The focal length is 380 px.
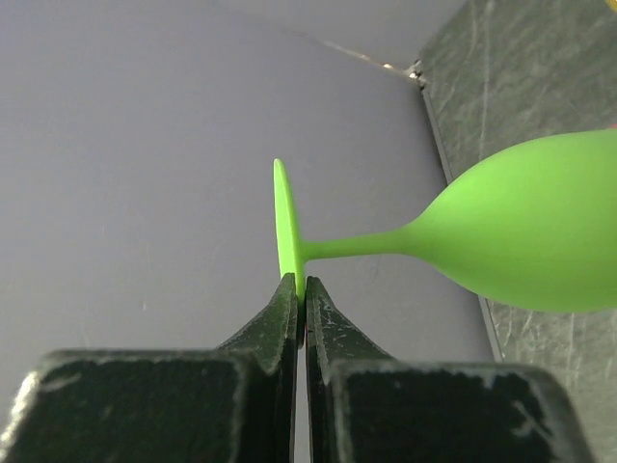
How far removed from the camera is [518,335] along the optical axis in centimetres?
44.6

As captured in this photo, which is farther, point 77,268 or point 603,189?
point 77,268

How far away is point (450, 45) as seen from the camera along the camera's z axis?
58.3 centimetres

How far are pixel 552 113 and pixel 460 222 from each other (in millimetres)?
399

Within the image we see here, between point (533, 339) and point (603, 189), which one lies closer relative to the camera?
point (603, 189)

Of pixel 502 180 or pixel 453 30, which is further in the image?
pixel 453 30

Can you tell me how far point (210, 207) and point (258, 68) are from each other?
0.755ft

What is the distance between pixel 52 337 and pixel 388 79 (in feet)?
1.974

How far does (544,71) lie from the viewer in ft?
1.471

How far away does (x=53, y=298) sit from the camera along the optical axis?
0.984 feet

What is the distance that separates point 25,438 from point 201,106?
0.457 m

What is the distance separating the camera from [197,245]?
0.374 meters

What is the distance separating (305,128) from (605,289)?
0.420 m

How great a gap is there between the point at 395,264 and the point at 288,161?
0.190m

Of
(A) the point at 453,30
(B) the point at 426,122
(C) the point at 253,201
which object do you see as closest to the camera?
(C) the point at 253,201

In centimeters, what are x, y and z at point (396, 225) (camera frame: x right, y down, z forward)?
(12.2, -1.2, 51.7)

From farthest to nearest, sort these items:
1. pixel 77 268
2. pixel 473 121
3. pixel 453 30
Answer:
pixel 453 30 → pixel 473 121 → pixel 77 268

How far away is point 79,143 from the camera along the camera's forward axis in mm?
358

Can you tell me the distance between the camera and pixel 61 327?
0.968 ft

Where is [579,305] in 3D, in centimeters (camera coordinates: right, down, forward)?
(10.5, 2.8, 14.4)

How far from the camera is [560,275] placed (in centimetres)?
13.2

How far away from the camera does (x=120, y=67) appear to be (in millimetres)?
411

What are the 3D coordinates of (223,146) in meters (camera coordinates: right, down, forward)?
(-0.097, -0.101, 0.434)
